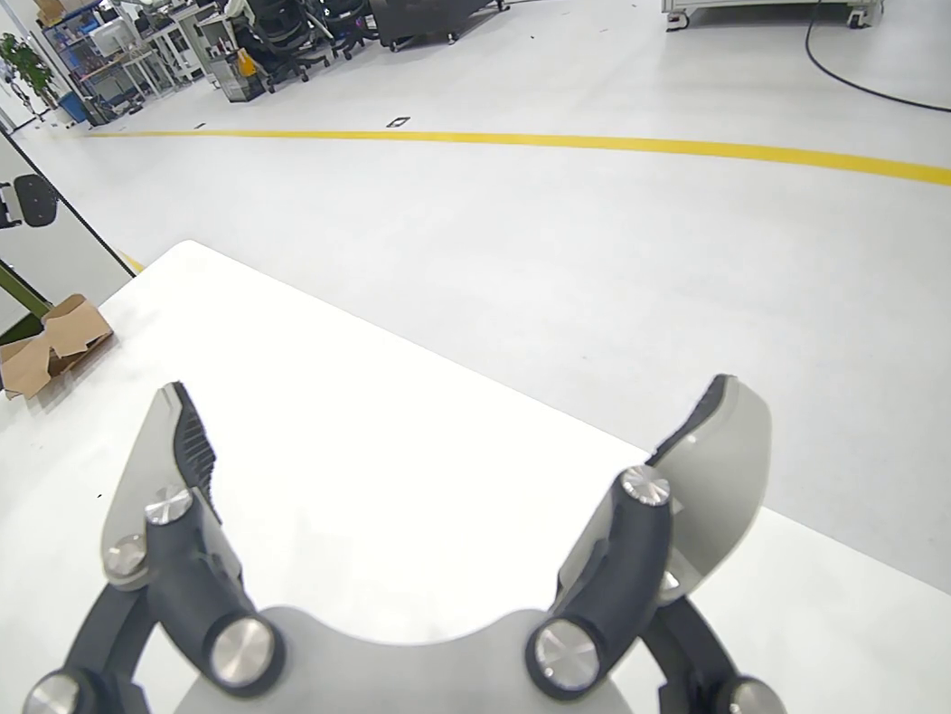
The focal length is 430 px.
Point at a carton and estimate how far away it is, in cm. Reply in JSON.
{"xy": [51, 346], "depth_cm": 56.7}
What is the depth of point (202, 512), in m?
0.079
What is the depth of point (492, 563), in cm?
27.1
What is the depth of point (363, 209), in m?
1.920
